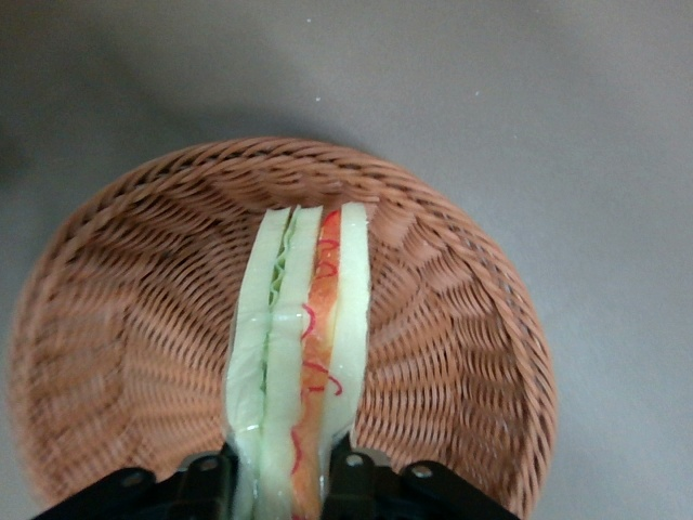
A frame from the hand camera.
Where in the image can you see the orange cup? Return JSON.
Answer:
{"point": null}
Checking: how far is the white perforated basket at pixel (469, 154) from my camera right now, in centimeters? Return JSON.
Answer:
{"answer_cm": null}
Between pixel (623, 346) and the sandwich at pixel (303, 346), which is at greater depth? Return JSON.
Answer:
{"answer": "pixel (623, 346)"}
What distance separates the basket at pixel (456, 326) from the camera, in centimeters? Return JSON.
Answer:
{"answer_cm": 24.1}
